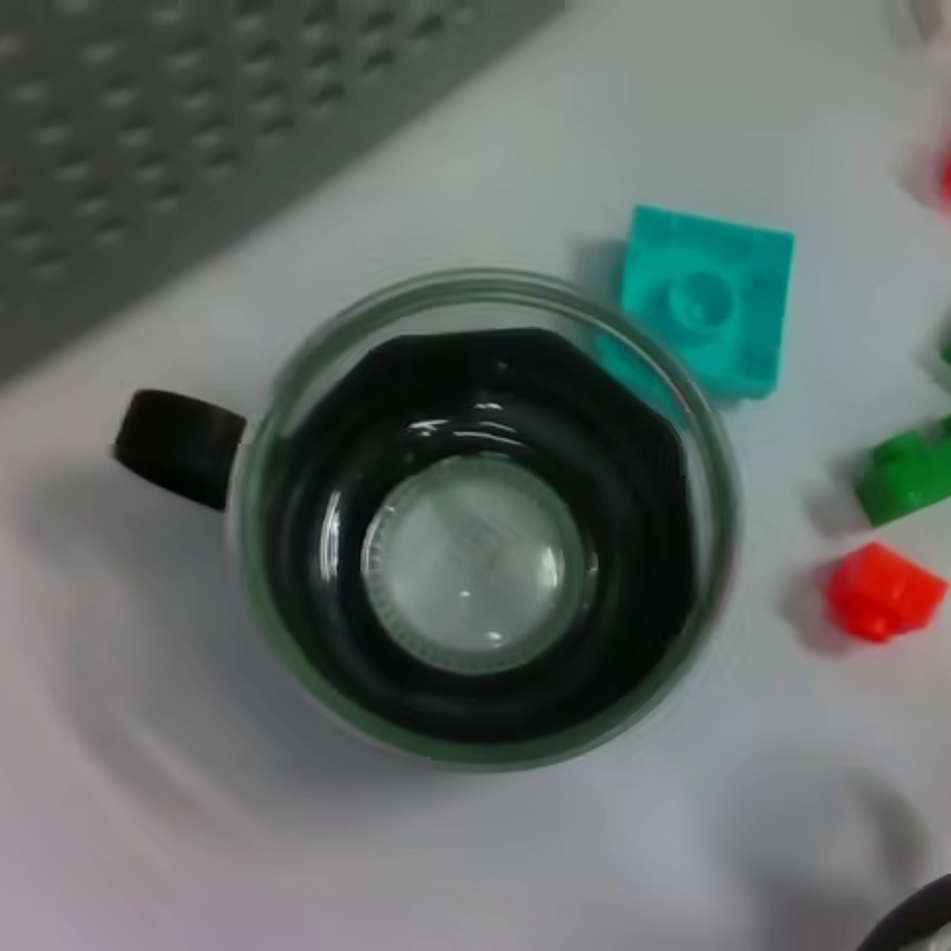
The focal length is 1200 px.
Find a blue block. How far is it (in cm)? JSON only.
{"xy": [706, 282], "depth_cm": 23.0}
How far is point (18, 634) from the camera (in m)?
0.212
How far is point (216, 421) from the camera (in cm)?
18.8
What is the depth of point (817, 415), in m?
0.237
